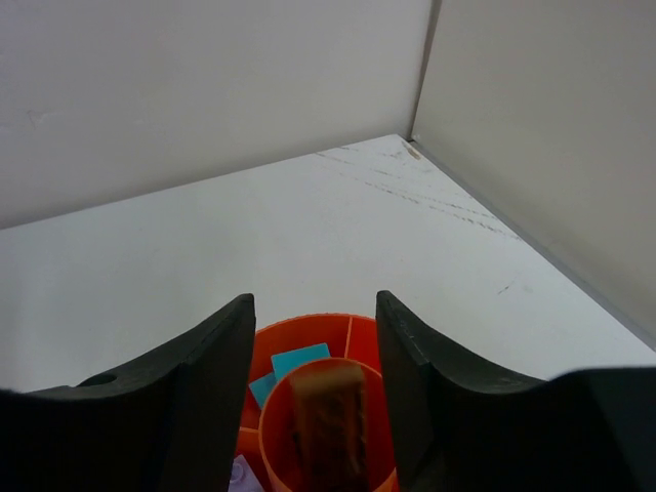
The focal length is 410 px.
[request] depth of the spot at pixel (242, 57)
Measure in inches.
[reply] 17.4 in
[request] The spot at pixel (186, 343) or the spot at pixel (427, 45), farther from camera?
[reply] The spot at pixel (427, 45)
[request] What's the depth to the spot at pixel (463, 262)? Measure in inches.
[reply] 15.8 in
